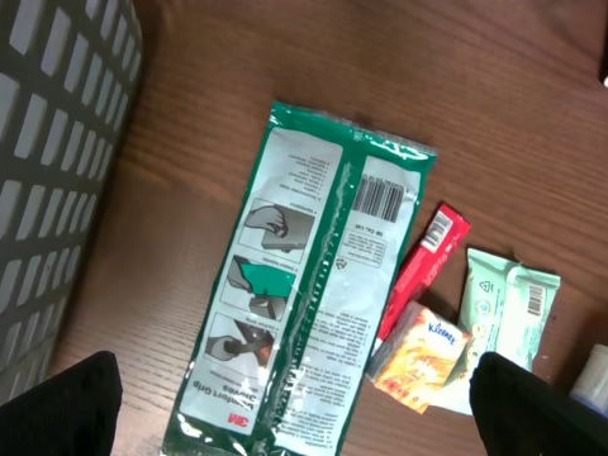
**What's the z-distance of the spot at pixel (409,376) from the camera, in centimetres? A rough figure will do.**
Relative to the camera, the spot at pixel (409,376) sits at a depth of 32 centimetres.

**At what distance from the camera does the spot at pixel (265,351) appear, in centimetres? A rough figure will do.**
The depth of the spot at pixel (265,351) is 32 centimetres.

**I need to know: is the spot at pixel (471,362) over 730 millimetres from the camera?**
No.

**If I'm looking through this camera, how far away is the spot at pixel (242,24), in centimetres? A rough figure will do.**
Measured from the camera, the spot at pixel (242,24) is 34 centimetres away.

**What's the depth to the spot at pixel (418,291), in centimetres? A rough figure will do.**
In this image, the depth of the spot at pixel (418,291) is roughly 34 centimetres.

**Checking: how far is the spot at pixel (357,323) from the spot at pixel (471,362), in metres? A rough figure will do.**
Measured in 3D, the distance from the spot at pixel (357,323) to the spot at pixel (471,362) is 0.10 metres.

